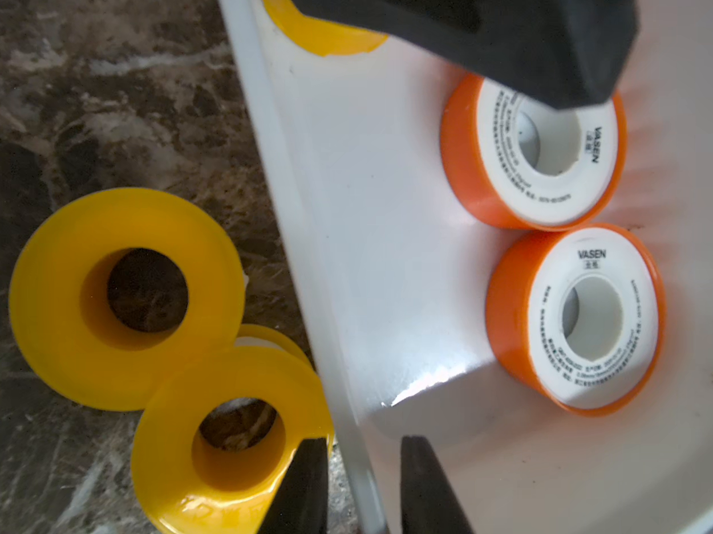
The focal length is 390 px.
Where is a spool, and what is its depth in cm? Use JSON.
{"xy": [589, 339], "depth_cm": 16.3}
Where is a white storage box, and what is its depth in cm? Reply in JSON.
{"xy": [589, 498], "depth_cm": 12.9}
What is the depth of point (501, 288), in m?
0.157
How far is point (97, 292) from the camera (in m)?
0.115
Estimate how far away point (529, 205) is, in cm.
14.3
